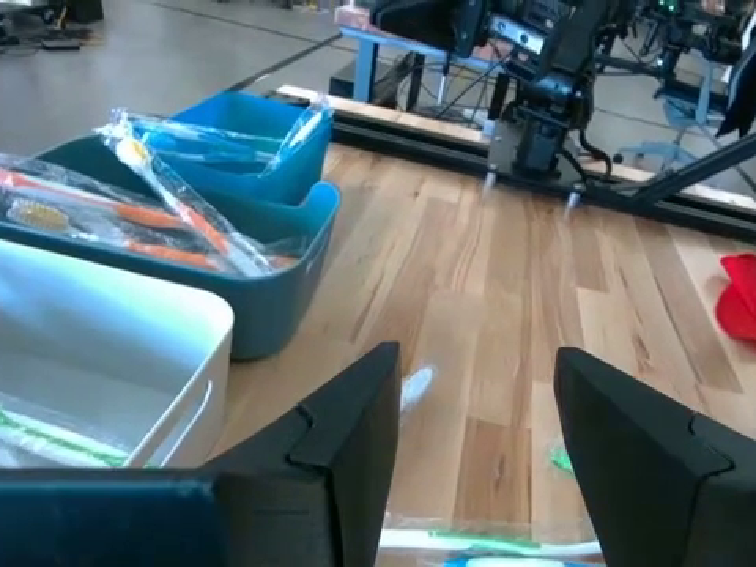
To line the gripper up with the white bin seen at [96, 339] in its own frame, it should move 20.2 cm to the left and 7.0 cm down.
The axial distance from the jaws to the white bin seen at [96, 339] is 16.2 cm.
